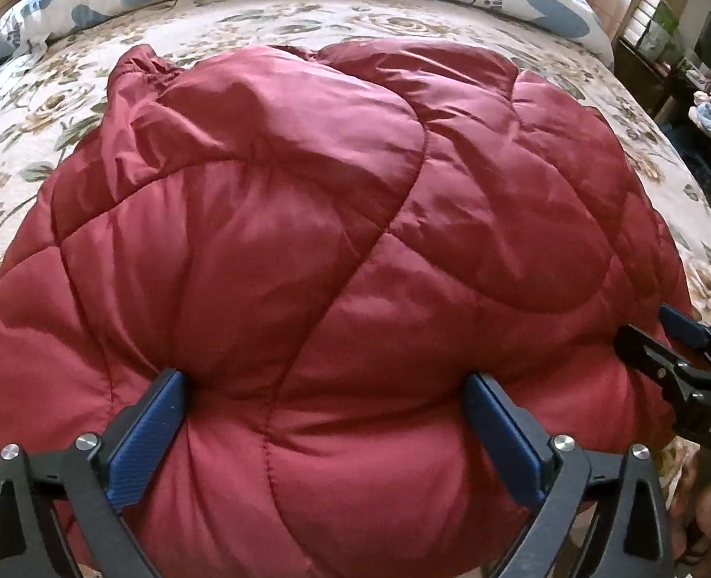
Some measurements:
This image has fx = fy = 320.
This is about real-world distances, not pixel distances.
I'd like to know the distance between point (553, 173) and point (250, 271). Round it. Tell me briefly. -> The distance is about 14 cm.
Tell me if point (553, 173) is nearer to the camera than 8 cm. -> no
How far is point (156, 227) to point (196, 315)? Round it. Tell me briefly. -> They're about 4 cm apart.
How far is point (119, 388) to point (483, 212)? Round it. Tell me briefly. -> About 15 cm.
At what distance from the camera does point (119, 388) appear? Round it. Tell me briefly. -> It's about 10 cm away.
